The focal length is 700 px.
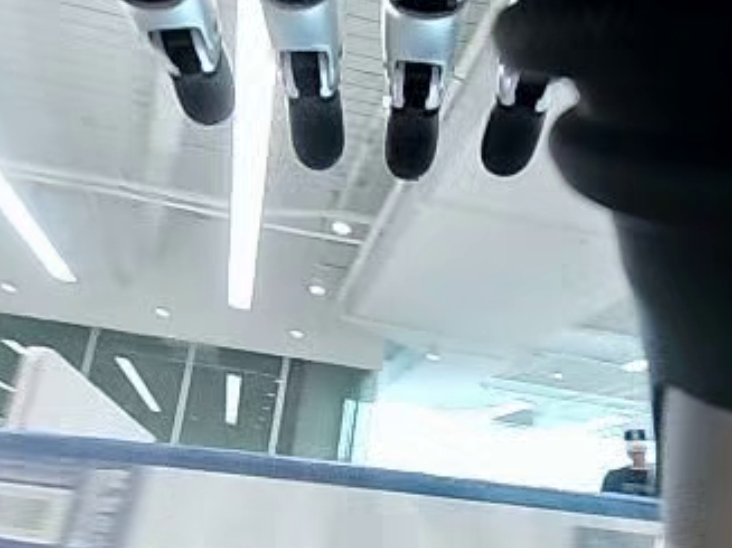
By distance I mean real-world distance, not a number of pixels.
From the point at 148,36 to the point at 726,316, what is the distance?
0.435 feet

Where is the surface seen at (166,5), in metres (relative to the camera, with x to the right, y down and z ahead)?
(-0.040, -0.053, 0.146)

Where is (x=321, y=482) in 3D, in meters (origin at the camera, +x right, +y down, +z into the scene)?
(-0.011, 0.052, 0.172)

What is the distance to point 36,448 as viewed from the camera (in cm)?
19.4

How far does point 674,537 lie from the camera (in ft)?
0.275

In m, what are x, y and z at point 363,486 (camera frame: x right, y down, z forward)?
(-0.001, 0.053, 0.169)

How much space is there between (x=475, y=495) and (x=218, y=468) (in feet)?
0.218

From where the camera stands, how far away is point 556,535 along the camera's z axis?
0.155 meters

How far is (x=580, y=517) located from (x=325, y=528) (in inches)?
2.38

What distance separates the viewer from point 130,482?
18.3 cm

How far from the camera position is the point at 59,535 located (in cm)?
18.3

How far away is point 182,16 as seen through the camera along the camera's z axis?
0.154 meters

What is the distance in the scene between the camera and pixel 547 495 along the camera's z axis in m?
0.159

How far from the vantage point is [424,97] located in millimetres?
186

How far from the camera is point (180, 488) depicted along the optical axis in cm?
17.9
